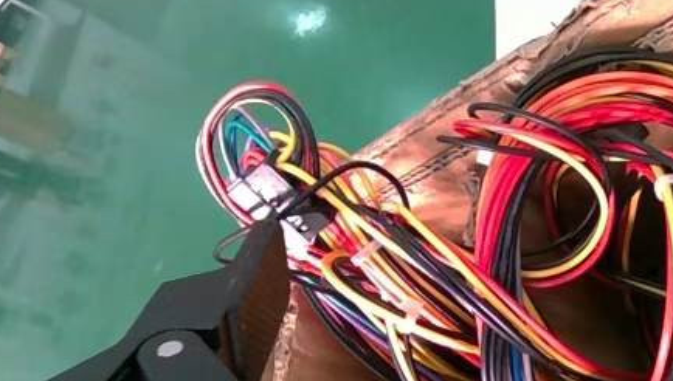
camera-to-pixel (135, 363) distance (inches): 4.6
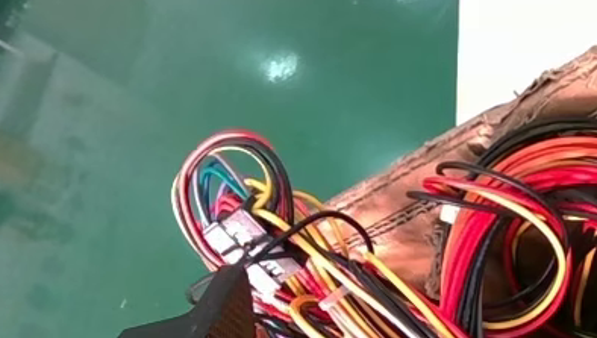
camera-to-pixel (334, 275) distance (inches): 6.3
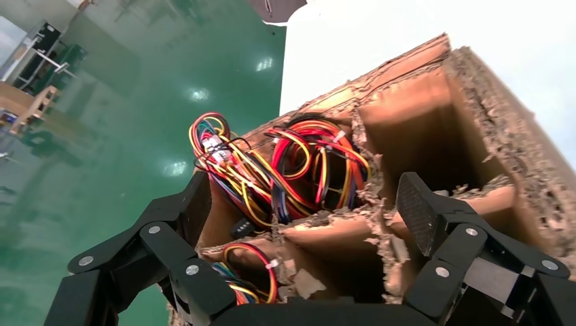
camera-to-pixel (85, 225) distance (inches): 94.6
